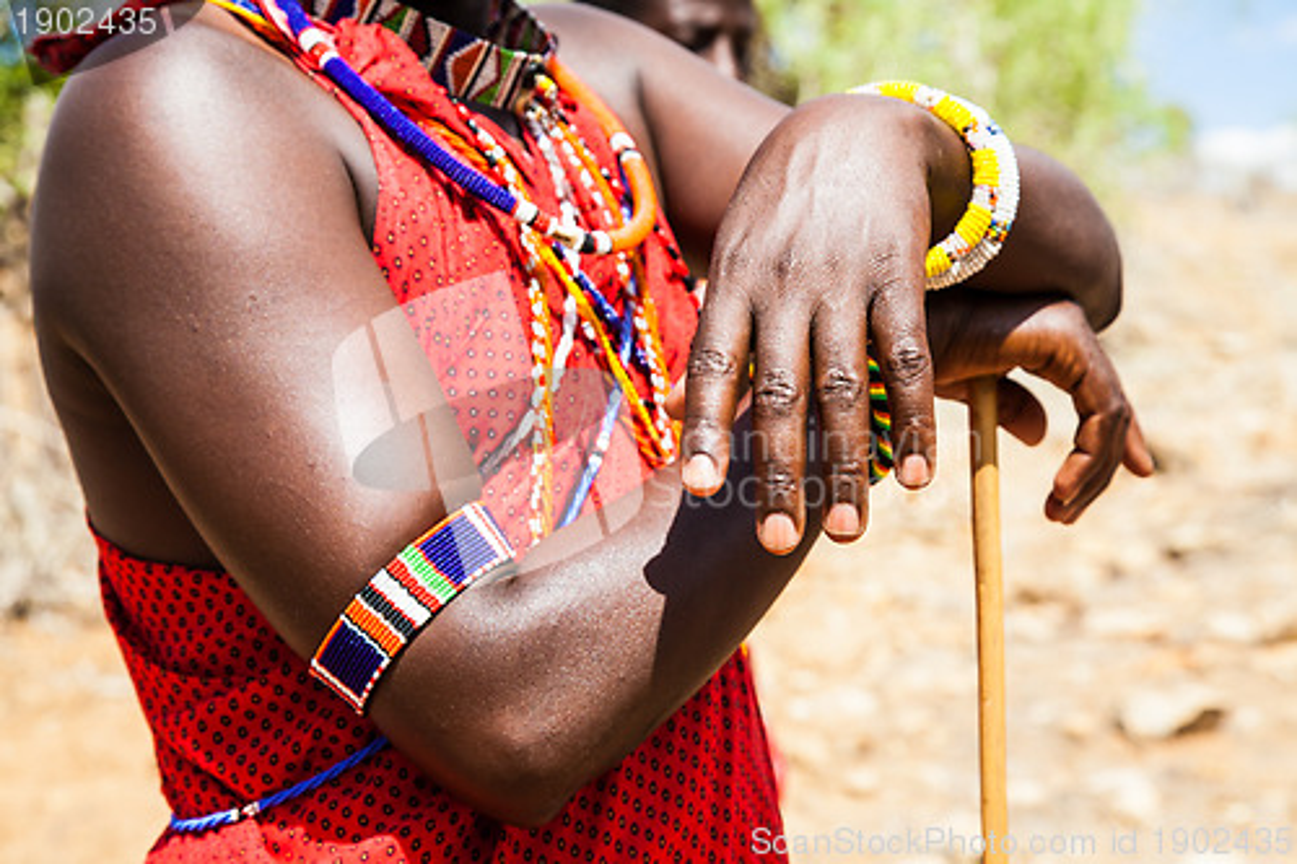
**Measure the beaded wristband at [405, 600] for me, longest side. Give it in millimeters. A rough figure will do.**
95 millimeters end to end.

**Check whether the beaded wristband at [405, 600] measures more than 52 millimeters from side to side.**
No

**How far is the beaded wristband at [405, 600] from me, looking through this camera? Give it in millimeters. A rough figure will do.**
Approximately 754 millimeters.

